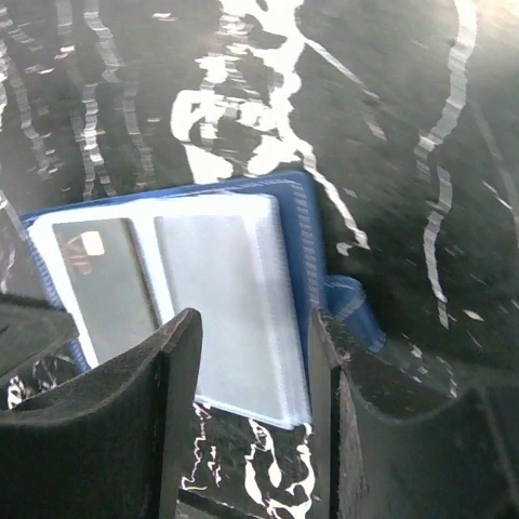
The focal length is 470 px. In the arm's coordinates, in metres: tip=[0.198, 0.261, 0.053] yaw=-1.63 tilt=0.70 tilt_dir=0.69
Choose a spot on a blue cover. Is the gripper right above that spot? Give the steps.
Blue cover: at (331, 292)
Going straight down, the gripper lands at: (286, 292)
Offset right in the picture ≈ 0.015 m
Offset up in the picture ≈ 0.000 m
Picture right, in the arm's axes = (cos(yaw), sin(yaw)) = (cos(-1.63), sin(-1.63)) = (-0.059, -0.998)
Picture up, in the arm's axes = (-sin(yaw), cos(yaw)) = (0.998, -0.059)
Move = offset right * picture right + offset up * picture up = 0.015 * (-0.059, -0.998) + 0.000 * (0.998, -0.059) = (-0.001, -0.015) m
New position = tip + move = (0.198, 0.261) + (-0.001, -0.015) = (0.197, 0.246) m
Length of the move = sqrt((-0.001)^2 + (-0.015)^2) = 0.015 m
Lined up (within 0.02 m)? 0.015 < 0.02, so yes
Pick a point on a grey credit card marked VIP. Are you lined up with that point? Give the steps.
Grey credit card marked VIP: at (98, 248)
Going straight down, the gripper lands at: (286, 292)
Offset right in the picture ≈ -0.101 m
Offset up in the picture ≈ -0.002 m
Picture right, in the arm's axes = (cos(yaw), sin(yaw)) = (cos(-1.63), sin(-1.63)) = (-0.059, -0.998)
Picture up, in the arm's axes = (-sin(yaw), cos(yaw)) = (0.998, -0.059)
Move = offset right * picture right + offset up * picture up = -0.101 * (-0.059, -0.998) + (-0.002) * (0.998, -0.059) = (0.004, 0.101) m
New position = tip + move = (0.198, 0.261) + (0.004, 0.101) = (0.202, 0.362) m
Length of the move = sqrt(0.004^2 + 0.101^2) = 0.101 m
Lined up (within 0.02 m)? 0.101 >= 0.02, so no
